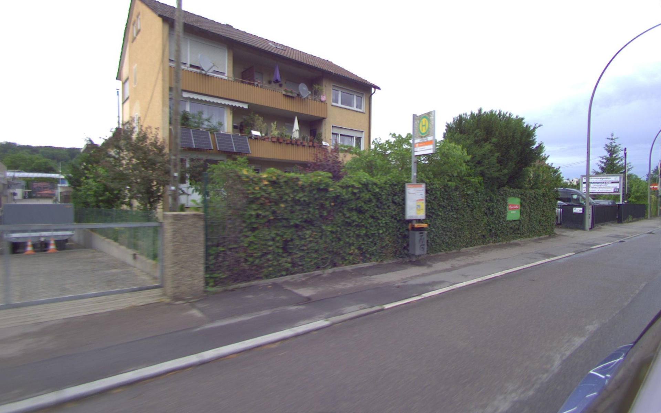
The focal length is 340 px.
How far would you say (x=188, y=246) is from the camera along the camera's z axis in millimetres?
5141

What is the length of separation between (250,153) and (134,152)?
627cm

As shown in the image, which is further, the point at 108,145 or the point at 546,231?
the point at 546,231

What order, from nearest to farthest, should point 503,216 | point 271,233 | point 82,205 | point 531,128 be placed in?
point 271,233
point 503,216
point 531,128
point 82,205

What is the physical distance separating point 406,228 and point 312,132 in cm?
1549

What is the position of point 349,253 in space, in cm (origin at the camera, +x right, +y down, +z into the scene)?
(50, 107, 738)

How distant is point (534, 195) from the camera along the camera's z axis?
13.6 m

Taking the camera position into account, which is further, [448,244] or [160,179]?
[160,179]

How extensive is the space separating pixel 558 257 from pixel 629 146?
110 feet

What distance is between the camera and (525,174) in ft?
43.0

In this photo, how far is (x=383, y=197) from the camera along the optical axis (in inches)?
311

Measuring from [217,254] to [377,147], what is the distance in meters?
7.31

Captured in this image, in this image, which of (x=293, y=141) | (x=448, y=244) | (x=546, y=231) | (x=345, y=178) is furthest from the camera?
(x=293, y=141)

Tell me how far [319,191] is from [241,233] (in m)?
1.75

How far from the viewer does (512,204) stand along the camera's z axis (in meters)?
12.4

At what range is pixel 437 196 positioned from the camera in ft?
30.3

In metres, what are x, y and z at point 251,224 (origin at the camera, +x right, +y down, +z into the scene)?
(-1.28, 0.36, 5.90)

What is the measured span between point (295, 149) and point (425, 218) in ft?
40.8

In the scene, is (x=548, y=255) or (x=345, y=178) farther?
(x=548, y=255)

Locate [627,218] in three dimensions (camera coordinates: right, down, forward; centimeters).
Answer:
(2176, 108, 2466)

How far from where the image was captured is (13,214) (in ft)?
43.4

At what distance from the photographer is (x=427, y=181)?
9038 millimetres

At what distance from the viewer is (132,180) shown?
13568 millimetres
